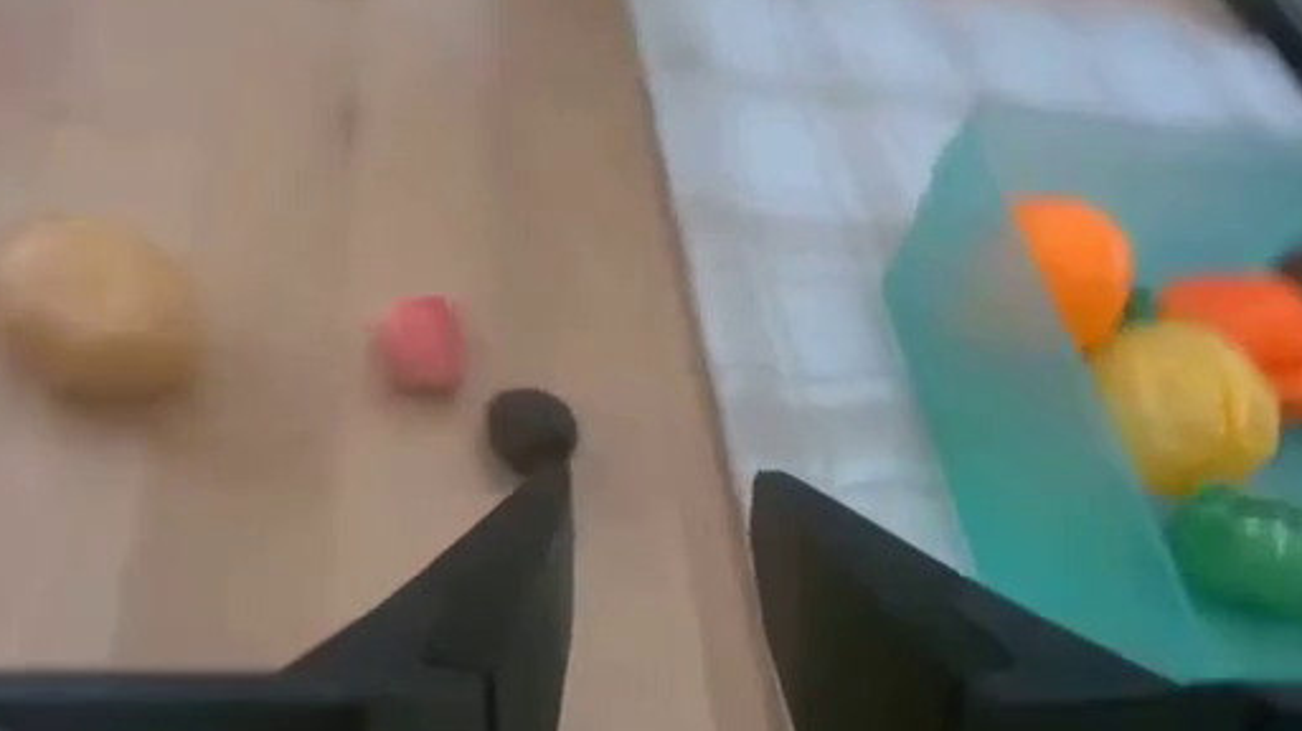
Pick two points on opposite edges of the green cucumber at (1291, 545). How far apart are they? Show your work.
Actual size ≈ 3.3 cm
Edge pixels: (1275, 616), (1300, 507)
Size in pixels = √((1300 - 1275)² + (616 - 507)²) = 112 px
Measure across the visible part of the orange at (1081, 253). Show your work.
Actual size ≈ 4.5 cm
Edge pixels: (1054, 195), (1116, 326)
Size in pixels = √((1116 - 1054)² + (326 - 195)²) = 145 px
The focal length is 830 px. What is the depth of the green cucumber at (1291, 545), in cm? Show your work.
Distance = focal length · actual size / size in pixels = 830 · 3.3 / 112 = 24.5 cm
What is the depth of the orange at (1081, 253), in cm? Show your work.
Distance = focal length · actual size / size in pixels = 830 · 4.5 / 145 = 25.8 cm
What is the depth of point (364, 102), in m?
0.291
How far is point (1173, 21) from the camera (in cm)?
44.3
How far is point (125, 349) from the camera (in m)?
0.200
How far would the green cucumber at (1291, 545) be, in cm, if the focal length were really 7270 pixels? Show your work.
Distance = focal length · actual size / size in pixels = 7270 · 3.3 / 112 = 214.2 cm
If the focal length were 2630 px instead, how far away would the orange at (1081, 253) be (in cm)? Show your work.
Distance = focal length · actual size / size in pixels = 2630 · 4.5 / 145 = 81.6 cm
